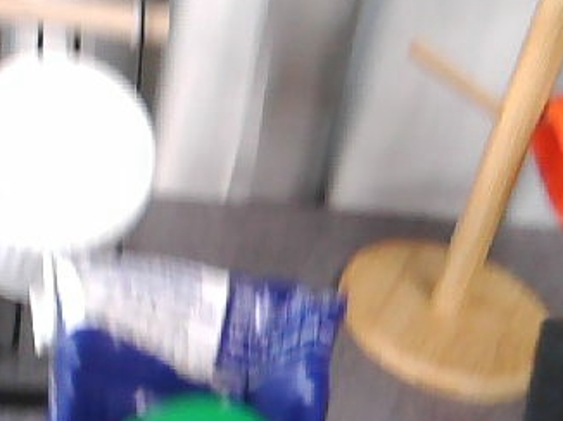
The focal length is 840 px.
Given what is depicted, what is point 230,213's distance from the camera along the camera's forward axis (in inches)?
23.13

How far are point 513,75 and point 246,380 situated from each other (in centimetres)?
33.4

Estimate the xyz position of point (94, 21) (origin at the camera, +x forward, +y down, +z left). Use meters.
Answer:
(0.369, -0.084, 0.083)

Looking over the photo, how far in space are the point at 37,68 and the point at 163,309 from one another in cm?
18.0

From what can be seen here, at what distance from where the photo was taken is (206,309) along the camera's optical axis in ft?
0.579

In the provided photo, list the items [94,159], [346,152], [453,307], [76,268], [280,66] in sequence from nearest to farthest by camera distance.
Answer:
[76,268]
[94,159]
[453,307]
[280,66]
[346,152]

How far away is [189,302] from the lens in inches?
6.95

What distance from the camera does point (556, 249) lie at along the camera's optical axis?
62.1 cm

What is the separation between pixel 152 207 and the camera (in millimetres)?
577

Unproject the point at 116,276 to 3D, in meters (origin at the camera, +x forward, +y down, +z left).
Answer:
(0.176, 0.014, 0.034)

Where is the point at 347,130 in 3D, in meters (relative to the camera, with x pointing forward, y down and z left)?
(0.607, -0.058, -0.048)

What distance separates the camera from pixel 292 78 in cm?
58.3

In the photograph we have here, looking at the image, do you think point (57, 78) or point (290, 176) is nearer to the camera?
point (57, 78)

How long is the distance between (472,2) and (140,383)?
0.446 m

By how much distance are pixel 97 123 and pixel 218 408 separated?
0.625 ft

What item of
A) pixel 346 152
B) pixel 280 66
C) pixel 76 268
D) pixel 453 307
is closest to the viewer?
pixel 76 268

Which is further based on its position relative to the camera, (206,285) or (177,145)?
(177,145)

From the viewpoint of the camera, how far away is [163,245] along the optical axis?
0.541m

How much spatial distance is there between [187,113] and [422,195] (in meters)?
0.185

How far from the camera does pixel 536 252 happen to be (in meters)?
0.612

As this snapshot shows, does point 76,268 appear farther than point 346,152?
No

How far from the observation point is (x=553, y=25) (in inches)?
17.06

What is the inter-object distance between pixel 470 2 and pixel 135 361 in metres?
0.443
